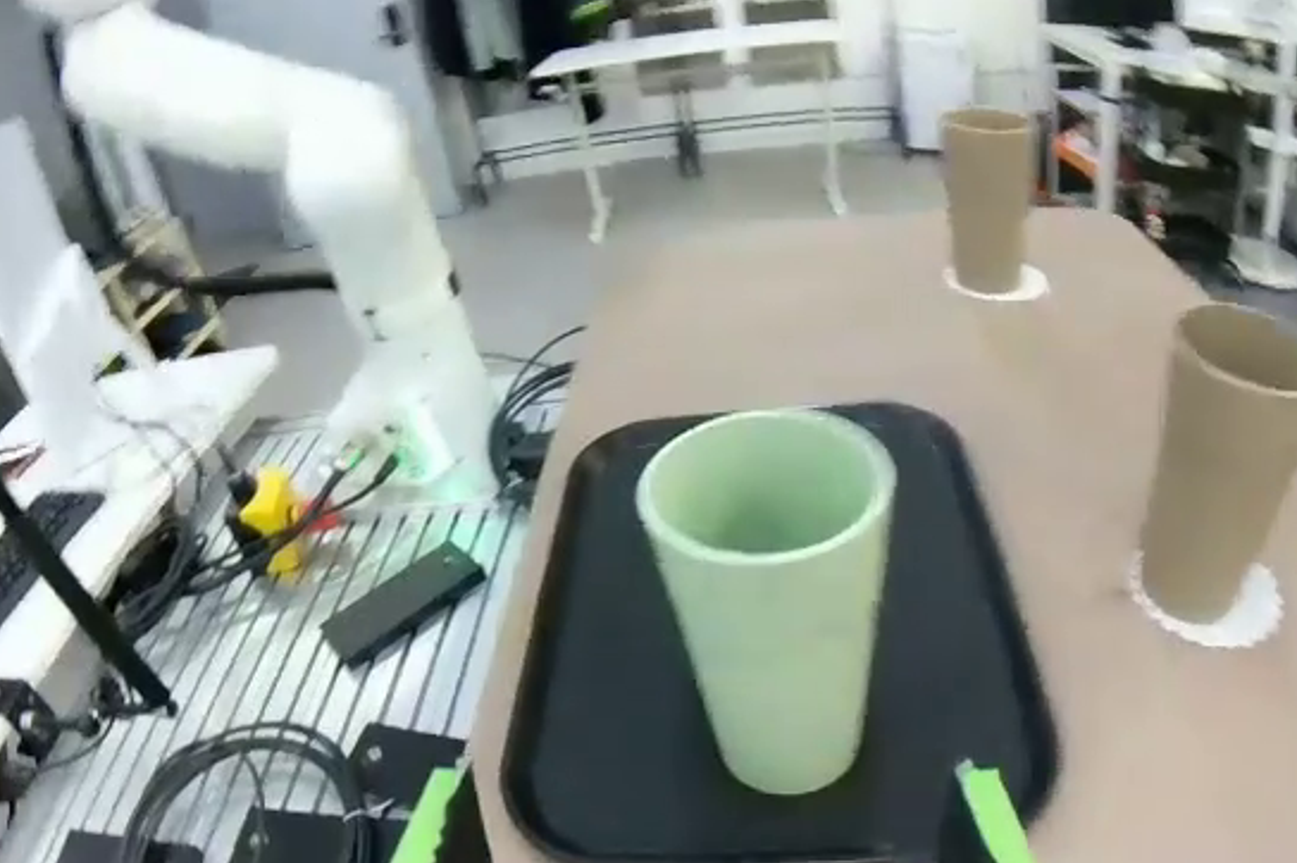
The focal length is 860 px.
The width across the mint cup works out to 8 centimetres.
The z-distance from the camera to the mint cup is 34 centimetres.
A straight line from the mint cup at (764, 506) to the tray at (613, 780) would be 16 centimetres long.
